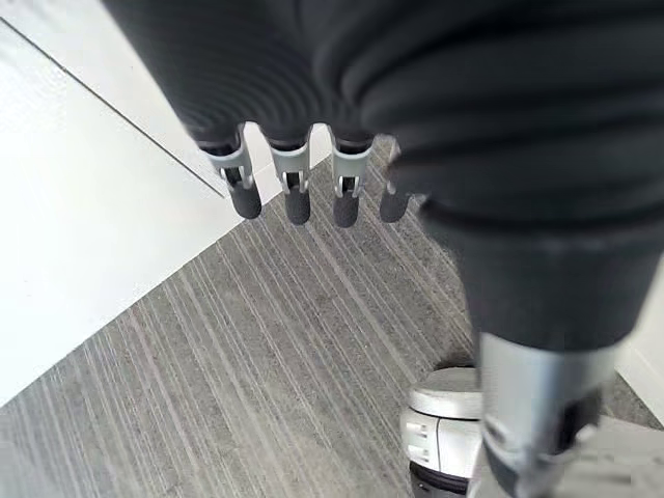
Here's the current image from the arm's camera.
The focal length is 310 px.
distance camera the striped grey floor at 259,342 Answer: 658 millimetres
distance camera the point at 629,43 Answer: 40 millimetres
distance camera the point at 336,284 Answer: 643 millimetres
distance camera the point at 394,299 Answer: 609 millimetres
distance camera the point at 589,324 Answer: 72 millimetres
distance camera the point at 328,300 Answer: 641 millimetres
